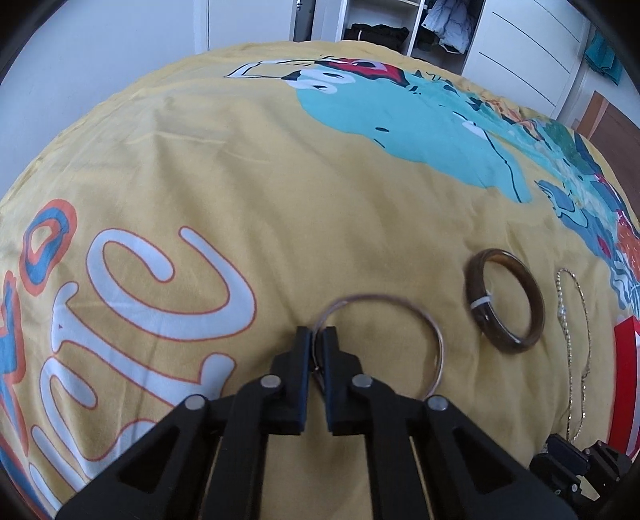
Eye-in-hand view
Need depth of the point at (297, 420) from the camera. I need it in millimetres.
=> ~64 millimetres
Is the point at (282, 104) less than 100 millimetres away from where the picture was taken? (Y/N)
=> N
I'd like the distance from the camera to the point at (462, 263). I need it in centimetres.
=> ~13.3 centimetres
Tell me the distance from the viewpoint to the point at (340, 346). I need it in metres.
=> ~0.105 metres
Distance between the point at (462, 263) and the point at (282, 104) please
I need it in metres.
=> ~0.224 metres
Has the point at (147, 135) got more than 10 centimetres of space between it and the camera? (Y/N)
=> Y
